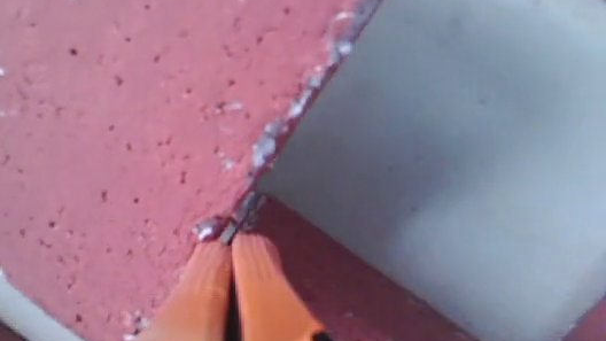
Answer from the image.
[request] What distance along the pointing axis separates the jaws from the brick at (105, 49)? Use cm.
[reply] That'd be 2.7 centimeters.
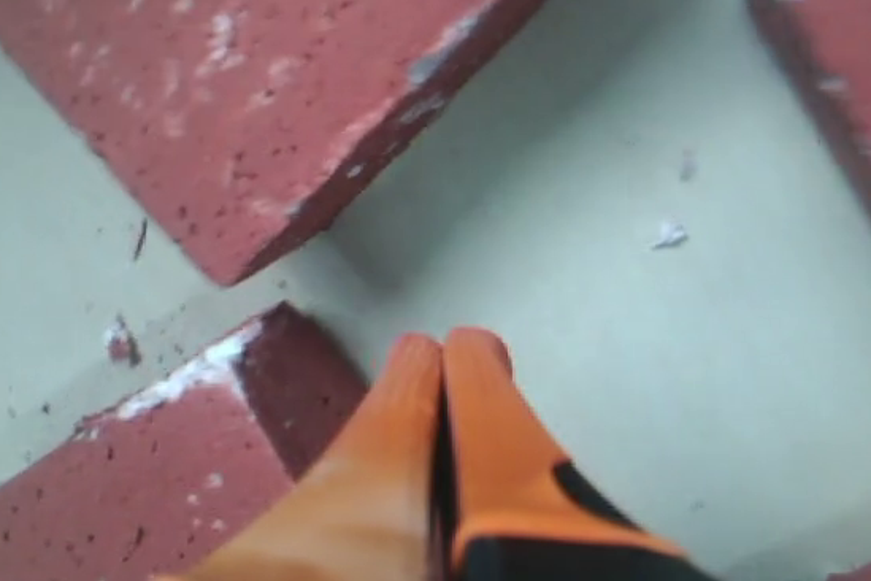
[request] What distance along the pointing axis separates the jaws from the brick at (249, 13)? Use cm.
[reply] That'd be 5.0 centimeters.
